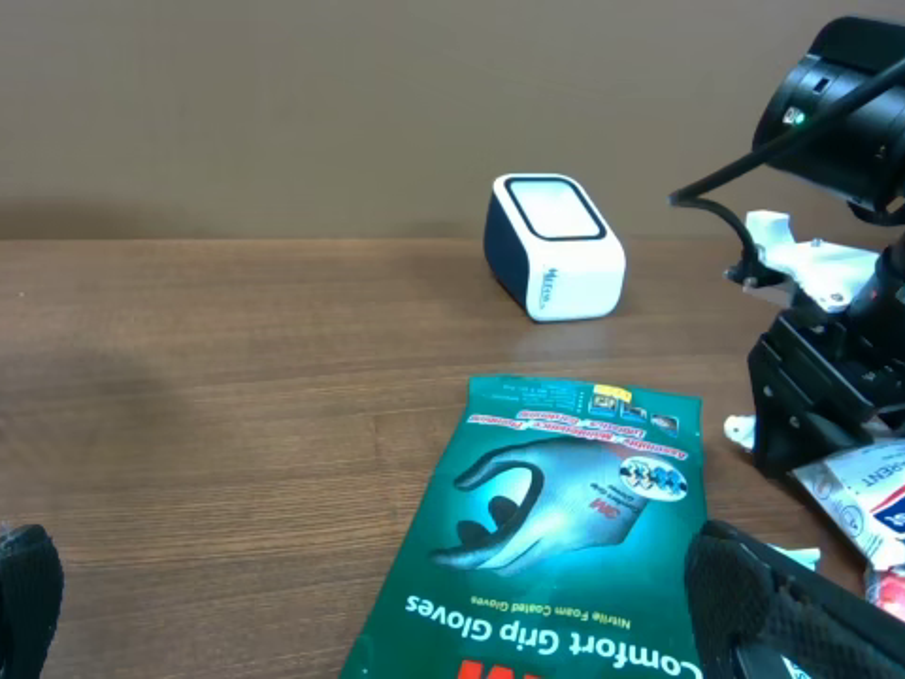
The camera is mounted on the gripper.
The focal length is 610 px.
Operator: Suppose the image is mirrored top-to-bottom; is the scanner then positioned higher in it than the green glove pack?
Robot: no
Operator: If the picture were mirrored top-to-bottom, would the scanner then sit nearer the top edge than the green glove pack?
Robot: no
